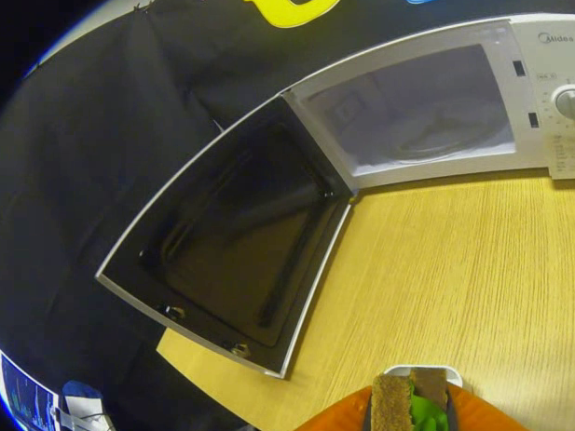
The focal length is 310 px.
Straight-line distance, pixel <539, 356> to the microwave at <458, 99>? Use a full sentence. A string stretched from pixel <539, 356> to the microwave at <458, 99> would measure 0.348 m.
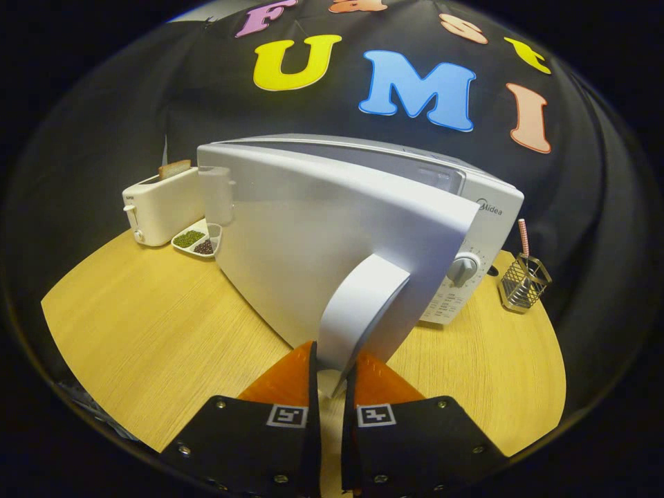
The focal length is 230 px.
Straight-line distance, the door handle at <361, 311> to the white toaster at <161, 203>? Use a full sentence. A string stretched from the door handle at <361, 311> to the white toaster at <161, 203> would measure 0.532 m.
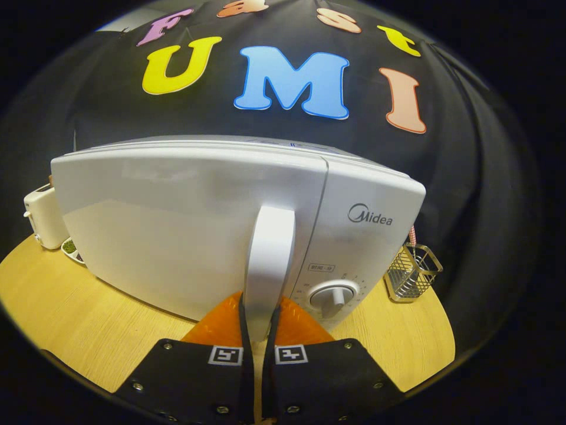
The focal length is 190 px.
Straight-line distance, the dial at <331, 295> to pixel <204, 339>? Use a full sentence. A string stretched from the dial at <331, 295> to pixel <204, 339> would measure 0.098 m.
